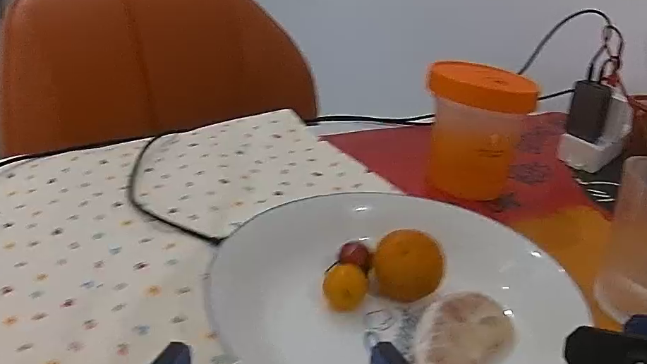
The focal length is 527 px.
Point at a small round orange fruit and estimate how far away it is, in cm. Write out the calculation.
Position in the image: (343, 288)
Edges: (345, 262), (345, 312)
Apparent size = 312 − 262 = 50 px
Actual size ≈ 2.8 cm
Depth = focal length × actual size / apparent size = 527 × 2.8 / 50 = 29.5 cm
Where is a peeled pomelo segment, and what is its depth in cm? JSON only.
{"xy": [465, 333], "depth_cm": 25.9}
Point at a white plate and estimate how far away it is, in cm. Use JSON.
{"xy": [282, 316], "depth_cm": 28.1}
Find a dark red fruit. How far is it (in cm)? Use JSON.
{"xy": [354, 254], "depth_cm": 30.7}
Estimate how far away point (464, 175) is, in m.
0.443
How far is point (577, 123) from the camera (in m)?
0.539
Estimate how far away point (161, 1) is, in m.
0.663
